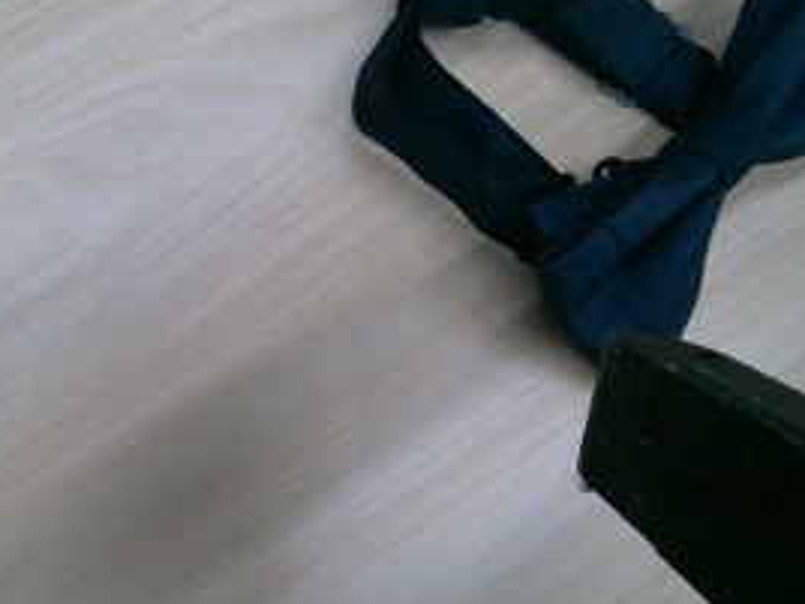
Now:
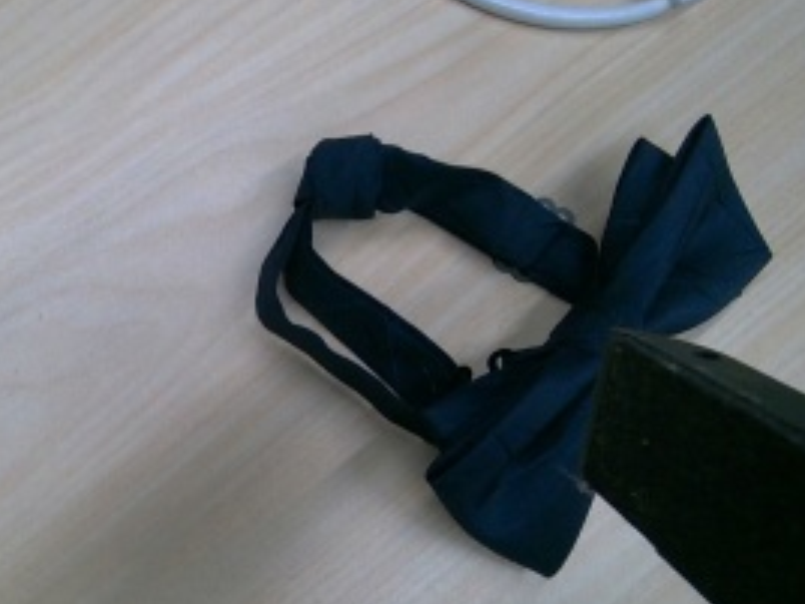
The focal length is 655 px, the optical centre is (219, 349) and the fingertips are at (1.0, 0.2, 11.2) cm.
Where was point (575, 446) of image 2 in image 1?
[681, 255]
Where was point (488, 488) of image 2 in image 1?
[590, 289]
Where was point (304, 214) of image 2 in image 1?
[413, 10]
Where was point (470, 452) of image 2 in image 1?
[578, 244]
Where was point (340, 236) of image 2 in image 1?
[442, 45]
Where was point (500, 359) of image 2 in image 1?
[606, 169]
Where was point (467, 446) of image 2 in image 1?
[574, 238]
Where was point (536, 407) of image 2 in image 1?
[649, 204]
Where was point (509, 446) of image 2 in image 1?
[620, 239]
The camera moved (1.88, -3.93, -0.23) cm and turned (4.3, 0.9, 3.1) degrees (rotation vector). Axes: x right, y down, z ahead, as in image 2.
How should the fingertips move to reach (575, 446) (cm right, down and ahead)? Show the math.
In image 1: (681, 255)
Lens distortion: small
Corrected for the turn = (681, 255) rotated by (-4.3, -0.9, -3.1) degrees = (657, 281)
Parallax in y = 281 − 446 = -165 px
Pixels from centre = 281 − 349 = -68 px
Depth = (focal length × move down − pixels from centre × move ahead) ÷ parallax = (655 × (-3.93) − (-68) × (-0.23)) ÷ (-165) = (-2574.15 − 15.64) ÷ (-165) = -2589.79 ÷ (-165) = 15.7 cm
Right of the camera = (x − centre x) × depth ÷ focal length = (575 − 219) × 15.7 ÷ 655 = 8.5 cm
Down from the camera = (y − centre y) × depth ÷ focal length = (446 − 349) × 15.7 ÷ 655 = 2.3 cm
Offset = (right, down, depth) − fingertips = (8.5, 2.3, 15.7) − (1.0, 0.2, 11.2) = (7.5, 2.1, 4.5) cm
Between the fingers? no
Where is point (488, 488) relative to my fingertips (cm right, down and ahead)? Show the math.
In image 1: (590, 289)
Lens distortion: small
Corrected for the turn = (590, 289) rotated by (-4.3, -0.9, -3.1) degrees = (572, 319)
Parallax in y = 319 − 488 = -169 px
Pixels from centre = 319 − 349 = -30 px
Depth = (focal length × move down − pixels from centre × move ahead) ÷ parallax = (655 × (-3.93) − (-30) × (-0.23)) ÷ (-169) = (-2574.15 − 6.9) ÷ (-169) = -2581.05 ÷ (-169) = 15.3 cm
Right of the camera = (x − centre x) × depth ÷ focal length = (488 − 219) × 15.3 ÷ 655 = 6.3 cm
Down from the camera = (y − centre y) × depth ÷ focal length = (488 − 349) × 15.3 ÷ 655 = 3.2 cm
Offset = (right, down, depth) − fingertips = (6.3, 3.2, 15.3) − (1.0, 0.2, 11.2) = (5.3, 3.0, 4.1) cm
Between the fingers? no
